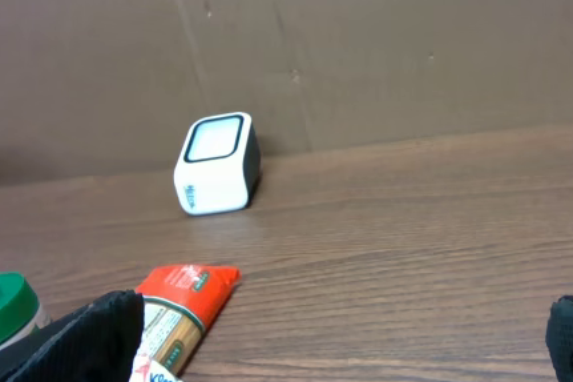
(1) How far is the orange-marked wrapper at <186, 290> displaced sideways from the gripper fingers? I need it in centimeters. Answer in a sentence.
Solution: The lateral shift required before the jaws line up with the orange-marked wrapper at <186, 290> is 13.3 cm left.
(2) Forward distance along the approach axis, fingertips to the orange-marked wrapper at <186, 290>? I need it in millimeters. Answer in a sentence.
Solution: Looking down the gripper's axis, the fingertips are behind the orange-marked wrapper at <186, 290> by 207 mm.
